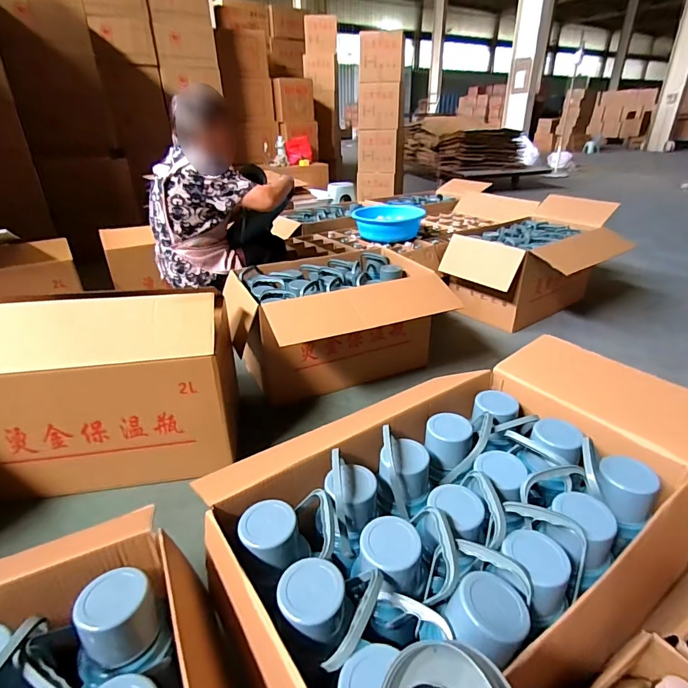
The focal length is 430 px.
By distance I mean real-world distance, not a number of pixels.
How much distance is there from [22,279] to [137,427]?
1044 mm

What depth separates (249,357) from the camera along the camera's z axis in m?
1.74

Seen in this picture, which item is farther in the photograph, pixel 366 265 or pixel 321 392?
pixel 366 265

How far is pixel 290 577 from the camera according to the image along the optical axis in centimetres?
57.8

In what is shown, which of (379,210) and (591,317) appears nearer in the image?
(591,317)

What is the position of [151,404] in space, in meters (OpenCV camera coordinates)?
(-0.498, 0.158, 1.110)

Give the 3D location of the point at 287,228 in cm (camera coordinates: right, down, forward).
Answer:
(-30.3, -62.2, 230.0)

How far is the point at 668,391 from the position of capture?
0.88 m

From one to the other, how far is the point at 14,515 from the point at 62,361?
0.56 meters

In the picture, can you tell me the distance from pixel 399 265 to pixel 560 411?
39.53 inches

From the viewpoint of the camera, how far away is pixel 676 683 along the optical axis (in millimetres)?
488

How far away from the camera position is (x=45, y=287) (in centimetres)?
173.4

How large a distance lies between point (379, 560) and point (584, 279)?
6.685 ft

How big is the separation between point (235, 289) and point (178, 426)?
0.53 metres

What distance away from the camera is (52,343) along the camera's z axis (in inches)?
44.25

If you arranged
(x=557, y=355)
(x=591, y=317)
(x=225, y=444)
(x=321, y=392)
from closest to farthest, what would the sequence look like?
1. (x=557, y=355)
2. (x=225, y=444)
3. (x=321, y=392)
4. (x=591, y=317)

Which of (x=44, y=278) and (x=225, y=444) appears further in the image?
(x=44, y=278)

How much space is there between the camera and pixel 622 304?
6.636 ft

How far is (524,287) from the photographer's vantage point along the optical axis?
1.91 m

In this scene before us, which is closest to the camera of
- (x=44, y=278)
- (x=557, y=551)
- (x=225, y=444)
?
(x=557, y=551)

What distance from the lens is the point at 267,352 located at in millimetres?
1413

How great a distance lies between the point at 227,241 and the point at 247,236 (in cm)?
11.9

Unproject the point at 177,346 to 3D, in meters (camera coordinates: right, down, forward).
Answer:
(-0.428, 0.008, 1.102)
